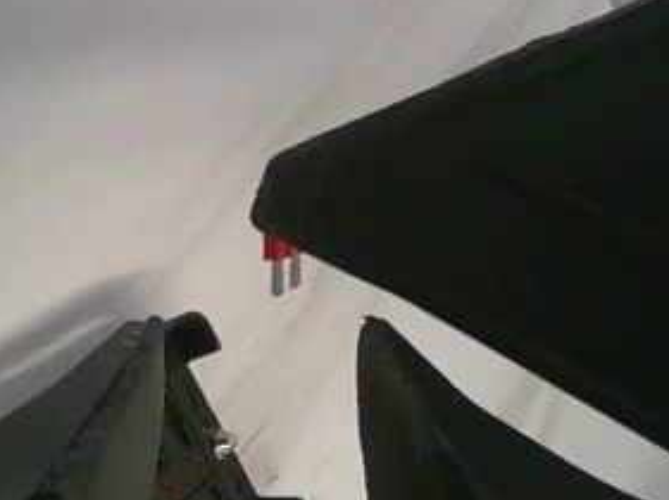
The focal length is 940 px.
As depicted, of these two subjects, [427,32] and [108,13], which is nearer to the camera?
[108,13]

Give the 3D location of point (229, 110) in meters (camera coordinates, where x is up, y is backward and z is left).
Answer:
(0.054, -0.360, 0.041)

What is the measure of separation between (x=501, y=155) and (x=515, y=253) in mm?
14

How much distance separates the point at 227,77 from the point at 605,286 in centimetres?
25.4

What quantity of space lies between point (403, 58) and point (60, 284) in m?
0.227

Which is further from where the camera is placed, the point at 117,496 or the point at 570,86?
the point at 570,86

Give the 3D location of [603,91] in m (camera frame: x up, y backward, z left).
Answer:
(0.022, -0.130, -0.037)

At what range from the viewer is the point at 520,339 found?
0.452 ft

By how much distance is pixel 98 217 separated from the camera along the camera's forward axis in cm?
30.5

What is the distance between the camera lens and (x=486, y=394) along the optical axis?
0.431m

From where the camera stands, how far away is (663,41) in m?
0.126

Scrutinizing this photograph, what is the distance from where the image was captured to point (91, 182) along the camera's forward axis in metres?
0.307

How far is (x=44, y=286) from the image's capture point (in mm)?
284

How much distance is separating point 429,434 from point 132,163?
24.2 cm

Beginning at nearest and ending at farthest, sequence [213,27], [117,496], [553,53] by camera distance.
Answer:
1. [117,496]
2. [553,53]
3. [213,27]

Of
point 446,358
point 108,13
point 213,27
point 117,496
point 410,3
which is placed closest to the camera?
point 117,496

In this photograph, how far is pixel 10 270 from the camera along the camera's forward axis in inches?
10.94

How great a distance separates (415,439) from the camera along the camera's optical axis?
0.314 ft

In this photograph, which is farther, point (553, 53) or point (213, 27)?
point (213, 27)

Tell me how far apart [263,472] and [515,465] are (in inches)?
9.81

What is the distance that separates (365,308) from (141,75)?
0.132 m

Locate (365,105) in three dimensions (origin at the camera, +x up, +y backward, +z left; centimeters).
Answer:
(6.5, -42.2, -1.3)

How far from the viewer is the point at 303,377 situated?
352mm
